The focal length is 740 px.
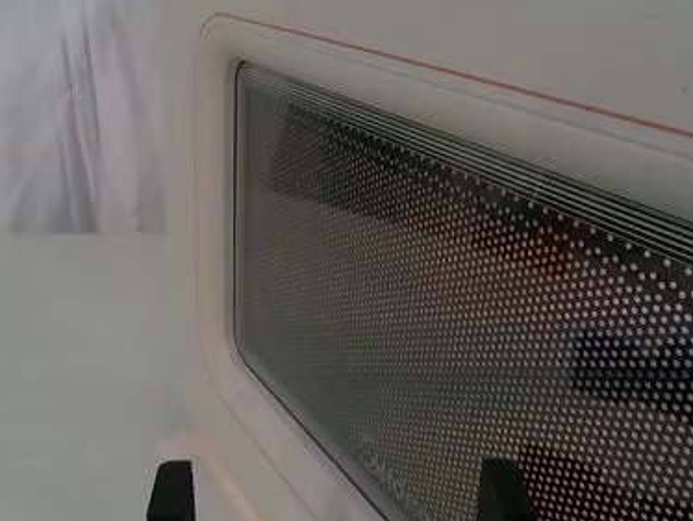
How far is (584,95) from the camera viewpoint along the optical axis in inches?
5.56

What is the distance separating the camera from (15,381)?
0.41m

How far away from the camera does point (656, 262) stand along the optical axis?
158 mm

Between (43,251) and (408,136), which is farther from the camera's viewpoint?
(43,251)

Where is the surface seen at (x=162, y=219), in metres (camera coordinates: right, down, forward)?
(-0.173, -0.038, 0.678)

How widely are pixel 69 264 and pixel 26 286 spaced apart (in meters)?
0.04

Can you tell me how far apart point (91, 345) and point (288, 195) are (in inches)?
9.90

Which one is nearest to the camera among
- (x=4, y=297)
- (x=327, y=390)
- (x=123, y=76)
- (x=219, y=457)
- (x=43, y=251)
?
(x=327, y=390)

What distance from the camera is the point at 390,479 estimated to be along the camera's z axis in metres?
0.23

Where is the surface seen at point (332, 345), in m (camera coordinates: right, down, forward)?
(-0.005, 0.029, 0.249)

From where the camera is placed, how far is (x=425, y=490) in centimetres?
22.1

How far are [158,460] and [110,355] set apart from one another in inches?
4.16

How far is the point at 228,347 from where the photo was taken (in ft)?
1.04

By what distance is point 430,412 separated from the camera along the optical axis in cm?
21.2

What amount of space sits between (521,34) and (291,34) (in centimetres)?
9.2

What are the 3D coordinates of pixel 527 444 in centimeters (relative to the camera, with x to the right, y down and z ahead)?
(4.4, 4.5, 18.7)

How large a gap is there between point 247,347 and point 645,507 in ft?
0.57

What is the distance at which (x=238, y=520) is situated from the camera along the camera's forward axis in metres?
0.33

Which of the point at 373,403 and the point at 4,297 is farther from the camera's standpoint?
the point at 4,297

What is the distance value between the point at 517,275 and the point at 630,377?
0.03 meters

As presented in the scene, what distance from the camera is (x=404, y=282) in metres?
0.21

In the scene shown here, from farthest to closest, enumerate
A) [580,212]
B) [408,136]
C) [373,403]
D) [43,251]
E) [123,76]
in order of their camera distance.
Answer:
[123,76] → [43,251] → [373,403] → [408,136] → [580,212]
